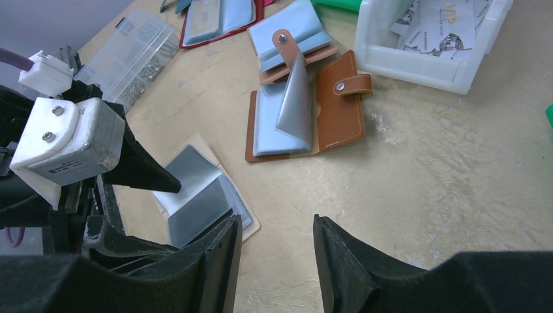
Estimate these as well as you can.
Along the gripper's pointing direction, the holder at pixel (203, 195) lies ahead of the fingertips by 14.5 centimetres.
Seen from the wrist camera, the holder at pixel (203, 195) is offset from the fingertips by 9.2 centimetres to the left.
